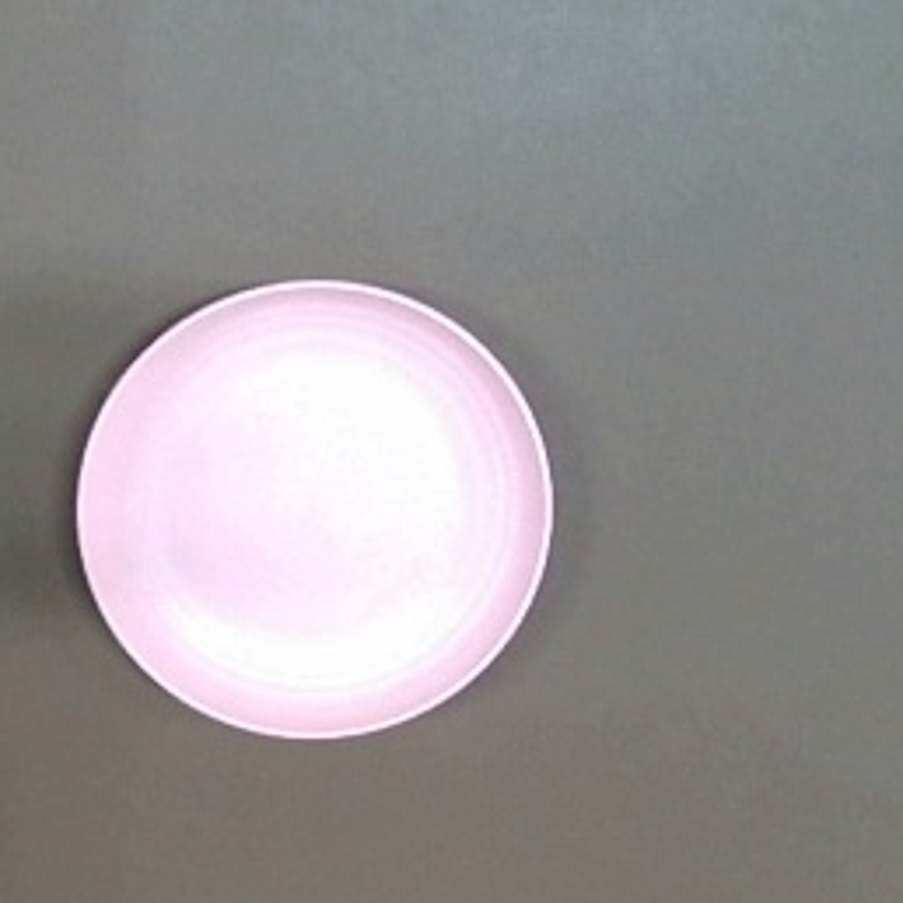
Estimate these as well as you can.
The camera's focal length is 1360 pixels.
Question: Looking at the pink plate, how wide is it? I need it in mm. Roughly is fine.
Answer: roughly 198mm

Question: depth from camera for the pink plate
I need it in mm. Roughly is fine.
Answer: Maybe 570mm.

